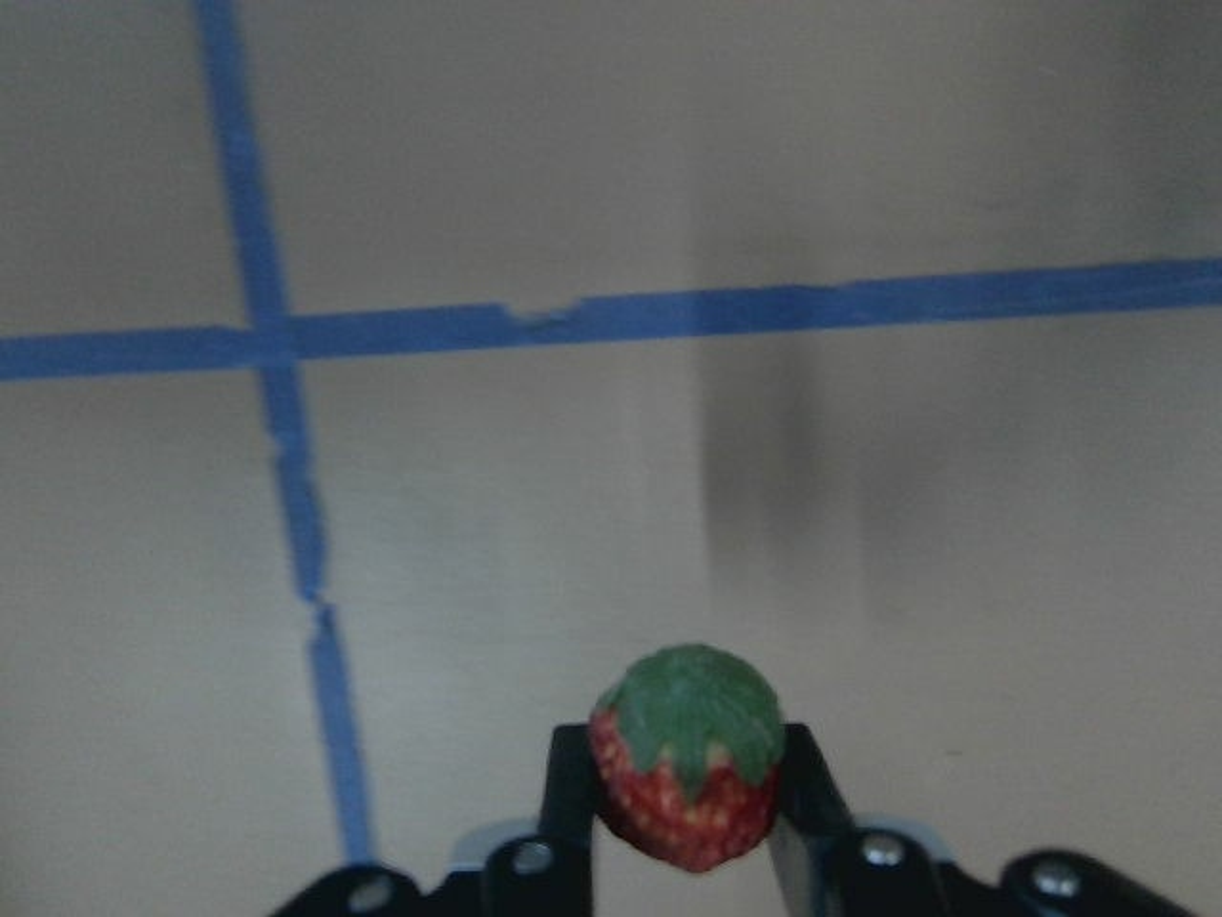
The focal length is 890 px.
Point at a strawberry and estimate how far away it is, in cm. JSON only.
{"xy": [690, 730], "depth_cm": 12.6}
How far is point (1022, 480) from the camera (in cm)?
19.8
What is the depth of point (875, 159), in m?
0.184
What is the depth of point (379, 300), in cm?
19.7
